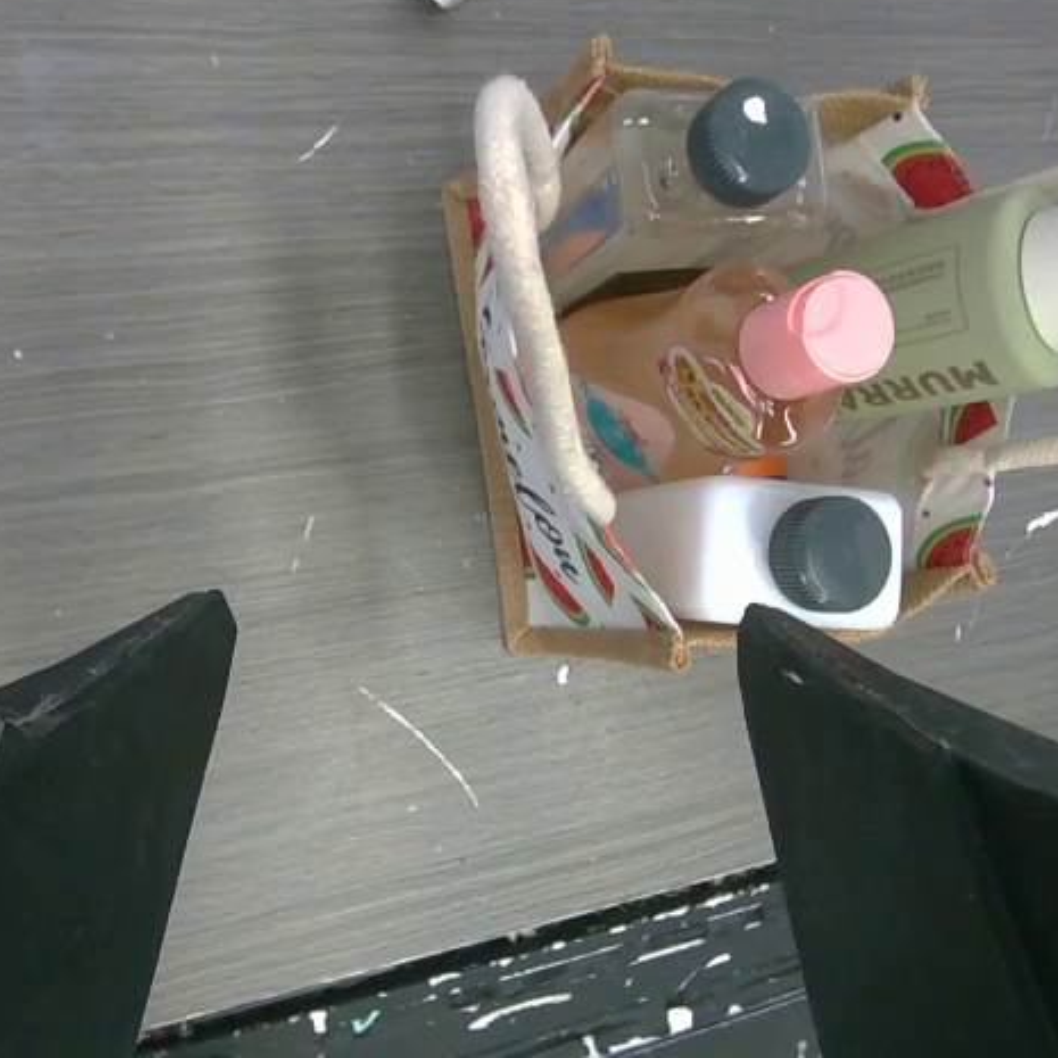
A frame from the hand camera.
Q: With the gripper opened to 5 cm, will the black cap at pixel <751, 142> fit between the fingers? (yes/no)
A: yes
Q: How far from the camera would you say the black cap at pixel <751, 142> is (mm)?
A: 258
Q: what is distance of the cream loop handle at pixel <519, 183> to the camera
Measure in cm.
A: 16.8
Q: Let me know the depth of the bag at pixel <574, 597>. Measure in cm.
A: 34.0
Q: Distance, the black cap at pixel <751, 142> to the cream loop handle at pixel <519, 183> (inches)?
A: 4.9
